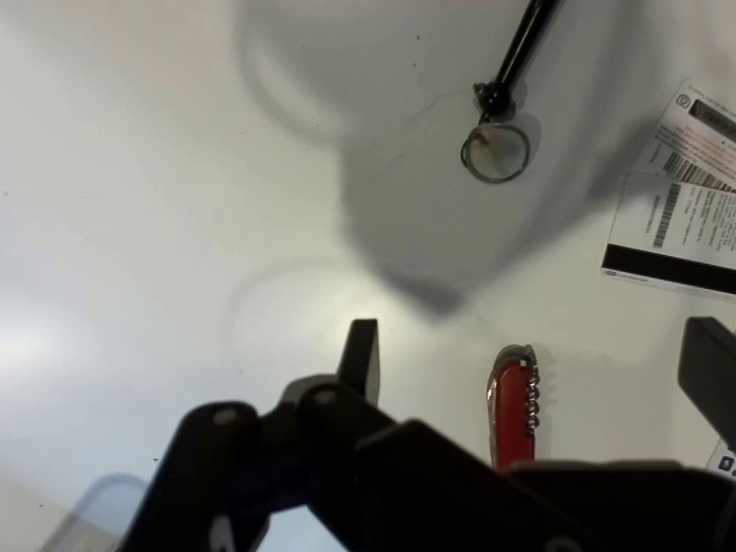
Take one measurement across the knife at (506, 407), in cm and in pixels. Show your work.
Actual size ≈ 2.6 cm
Edges: (487, 407), (538, 407)
Size in pixels = 538 - 487 = 51 px
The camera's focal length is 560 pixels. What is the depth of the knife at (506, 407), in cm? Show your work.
Depth = focal length × actual size / size in pixels = 560 × 2.6 / 51 = 28.5 cm
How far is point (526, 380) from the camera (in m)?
0.281
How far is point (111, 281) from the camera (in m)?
0.277
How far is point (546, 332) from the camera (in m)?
0.288
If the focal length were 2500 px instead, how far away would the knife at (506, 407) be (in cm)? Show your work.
Depth = focal length × actual size / size in pixels = 2500 × 2.6 / 51 = 127.5 cm
